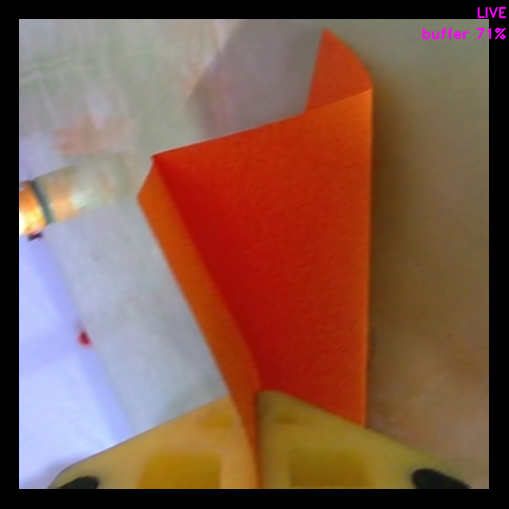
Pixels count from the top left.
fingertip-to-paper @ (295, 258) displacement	right 0.3 inches, then up 0.9 inches, then forward 0.8 inches
